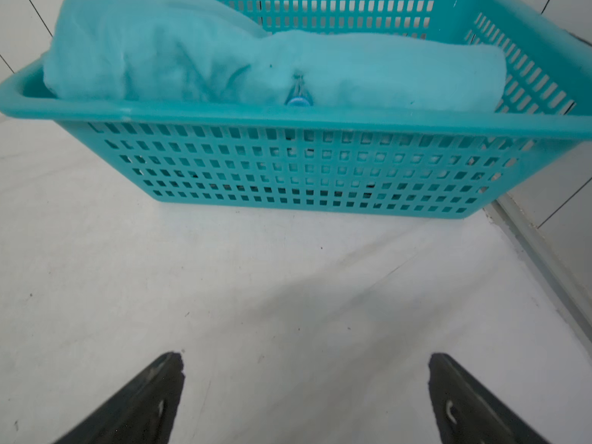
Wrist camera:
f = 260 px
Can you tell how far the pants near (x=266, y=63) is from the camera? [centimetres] 14.1
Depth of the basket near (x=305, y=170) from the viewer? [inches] 6.9
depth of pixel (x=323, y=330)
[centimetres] 16.4
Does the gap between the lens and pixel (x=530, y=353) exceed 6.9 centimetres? yes
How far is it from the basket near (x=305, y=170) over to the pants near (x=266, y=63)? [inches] 2.5
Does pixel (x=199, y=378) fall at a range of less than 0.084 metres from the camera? no
